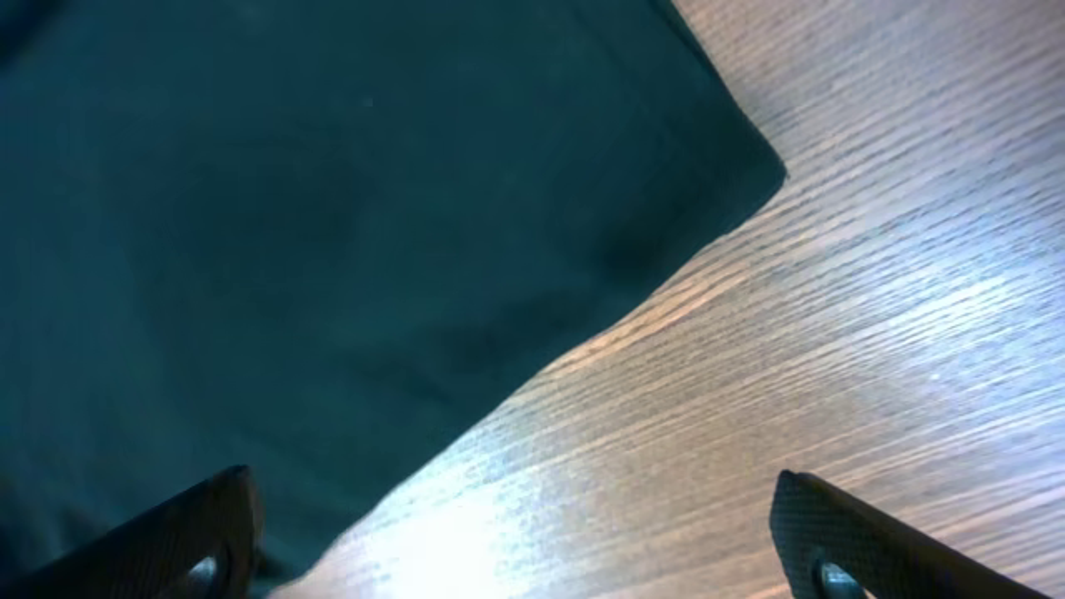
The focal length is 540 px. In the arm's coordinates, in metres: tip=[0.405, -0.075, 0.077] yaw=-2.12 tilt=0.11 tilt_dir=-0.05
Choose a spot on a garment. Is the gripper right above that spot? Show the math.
Garment: pixel (353, 197)
Going straight down, the gripper lands at: (542, 318)
Gap right in the picture ≈ -0.059 m
Gap up in the picture ≈ 0.039 m
Picture right, in the arm's axes = (cos(yaw), sin(yaw)) = (cos(-2.12), sin(-2.12)) = (-0.522, -0.853)
Picture up, in the arm's axes = (-sin(yaw), cos(yaw)) = (0.853, -0.522)
Move = gap right × picture right + gap up × picture up = -0.059 × (-0.522, -0.853) + 0.039 × (0.853, -0.522) = (0.064, 0.030) m
New position = tip + move = (0.405, -0.075) + (0.064, 0.030) = (0.469, -0.045) m
Length of the move = √(0.064² + 0.030²) = 0.071 m
Lined up (within 0.02 m)? 0.071 ≥ 0.02, so no
